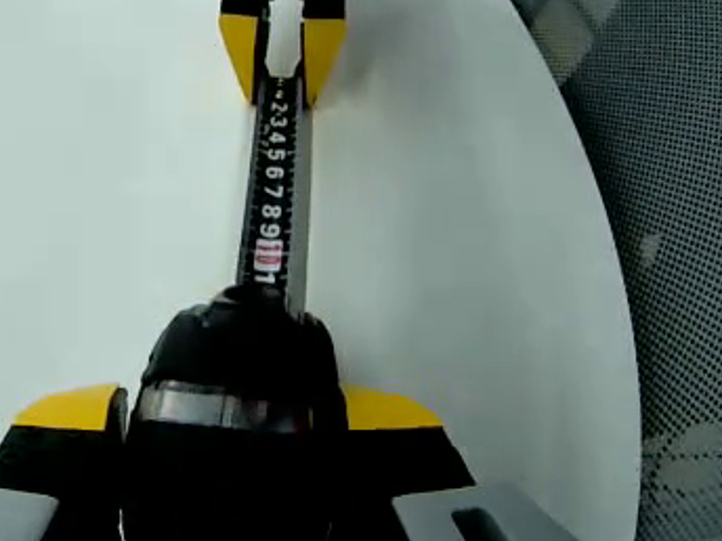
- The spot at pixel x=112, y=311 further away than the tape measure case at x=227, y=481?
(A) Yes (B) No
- A
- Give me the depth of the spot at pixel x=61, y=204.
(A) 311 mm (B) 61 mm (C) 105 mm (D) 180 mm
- D
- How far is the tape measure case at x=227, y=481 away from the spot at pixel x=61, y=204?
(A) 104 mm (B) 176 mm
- B
